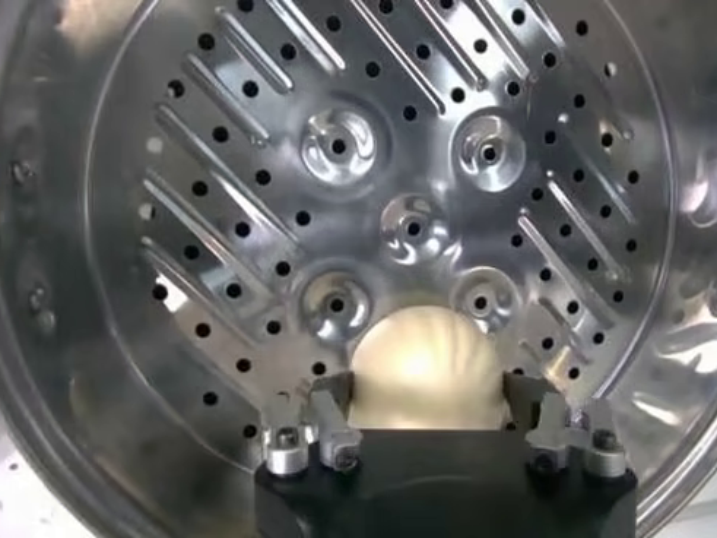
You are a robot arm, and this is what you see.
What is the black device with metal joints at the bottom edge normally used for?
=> It is a gripper, used for grasping and holding objects.
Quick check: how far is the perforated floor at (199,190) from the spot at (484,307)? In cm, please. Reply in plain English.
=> About 14.3 centimeters.
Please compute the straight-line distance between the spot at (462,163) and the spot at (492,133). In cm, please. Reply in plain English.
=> About 2.1 centimeters, straight-line.
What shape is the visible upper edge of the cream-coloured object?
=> Rounded, like a dome
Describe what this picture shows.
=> A gripper reaches into a shiny round metal drum with holes and raised ridges, with a smooth cream-coloured object between its fingers.
